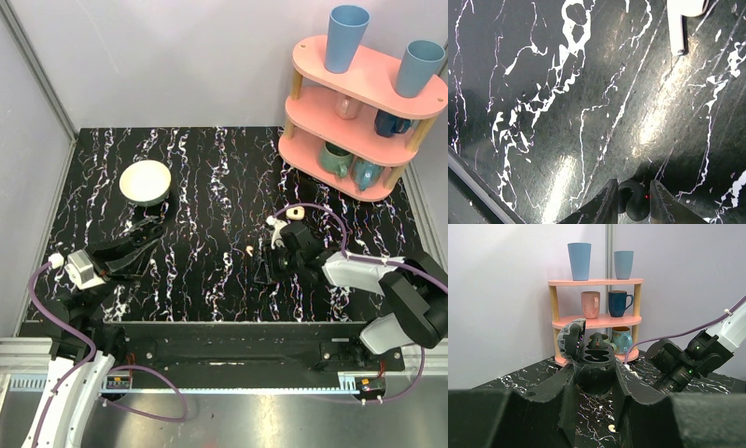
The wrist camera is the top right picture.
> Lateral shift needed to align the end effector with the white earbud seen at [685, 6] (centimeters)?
2.4 cm right
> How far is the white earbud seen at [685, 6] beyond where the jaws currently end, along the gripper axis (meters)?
about 0.037 m
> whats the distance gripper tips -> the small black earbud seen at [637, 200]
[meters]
about 0.010 m
